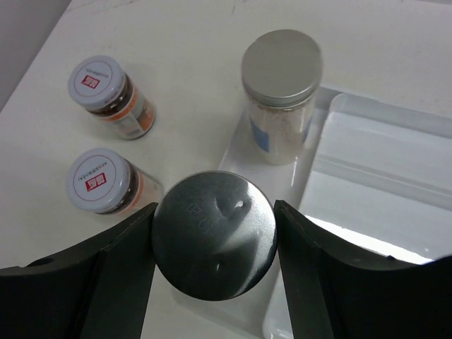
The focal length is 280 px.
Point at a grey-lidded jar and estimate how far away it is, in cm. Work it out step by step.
Position in the image: (281, 63)
Opposite edges: (247, 97), (315, 97)
Span in pixels = 315 - 247 = 68 px
True span: about 4.9 cm
Distance = focal length * true span / span in pixels = 280 * 4.9 / 68 = 20.2 cm
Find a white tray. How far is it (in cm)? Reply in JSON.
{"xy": [378, 190], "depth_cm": 30.0}
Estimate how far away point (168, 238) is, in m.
0.116
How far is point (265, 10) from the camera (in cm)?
40.2
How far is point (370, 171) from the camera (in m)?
0.307
